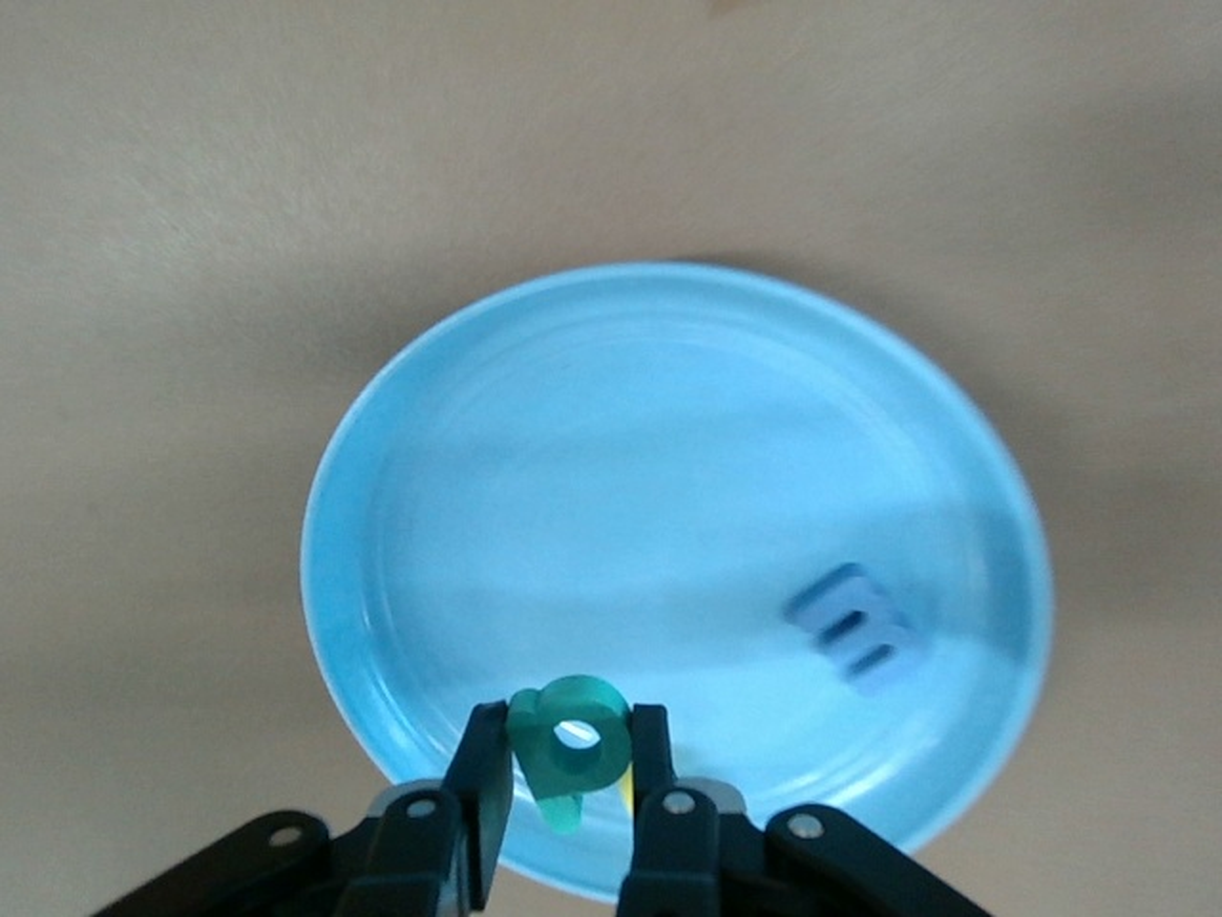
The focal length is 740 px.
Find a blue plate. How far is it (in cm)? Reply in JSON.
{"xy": [600, 478], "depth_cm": 20.6}
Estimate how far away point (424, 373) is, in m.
0.18
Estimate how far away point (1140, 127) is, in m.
0.16
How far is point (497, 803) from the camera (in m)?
0.14
